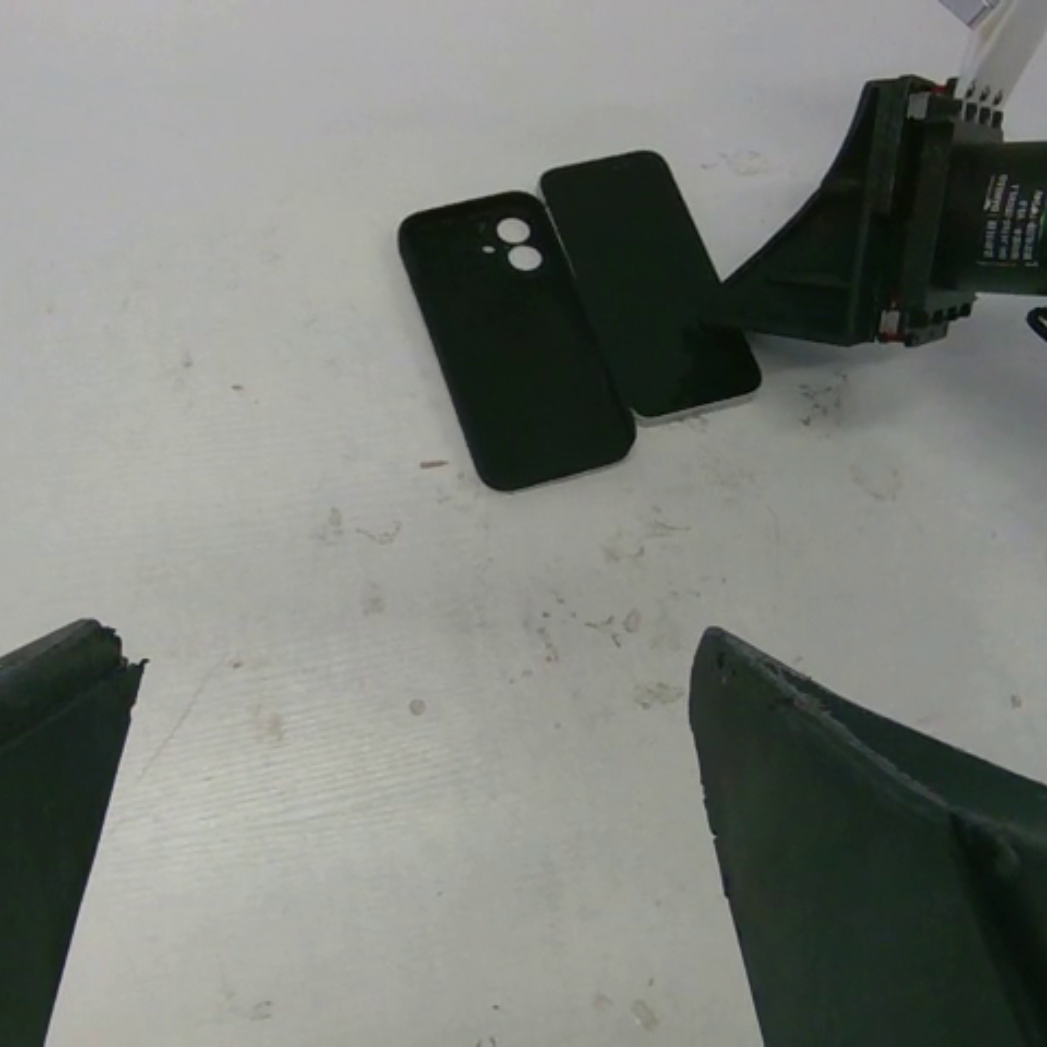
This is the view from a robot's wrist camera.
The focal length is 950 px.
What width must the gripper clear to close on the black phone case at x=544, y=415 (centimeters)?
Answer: approx. 7.4 cm
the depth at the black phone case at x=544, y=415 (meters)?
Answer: approx. 0.435 m
